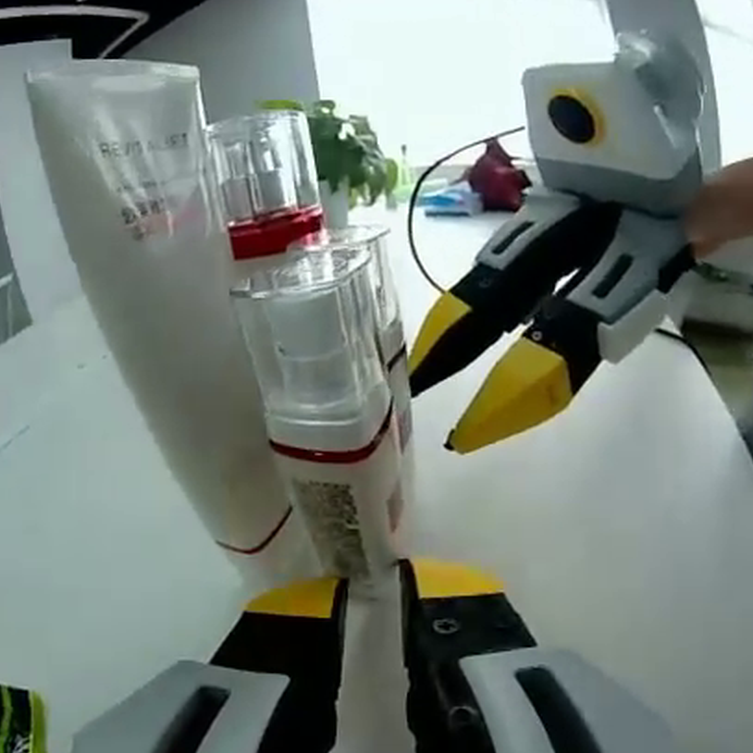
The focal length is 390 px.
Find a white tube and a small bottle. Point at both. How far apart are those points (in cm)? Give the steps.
White tube: pixel (119, 123), depth ≈ 6.4 cm
Small bottle: pixel (308, 311), depth ≈ 7.0 cm
Offset across the image ≈ 6.6 cm
Depth offset = 7.0 − 6.4 = 0.6 cm
Straight-line distance = √(offset across the image² + depth offset²) = √(6.6² + 0.6²) = 6.6 cm
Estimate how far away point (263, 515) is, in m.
0.123
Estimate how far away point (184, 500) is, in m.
0.193
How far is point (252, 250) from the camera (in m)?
0.119
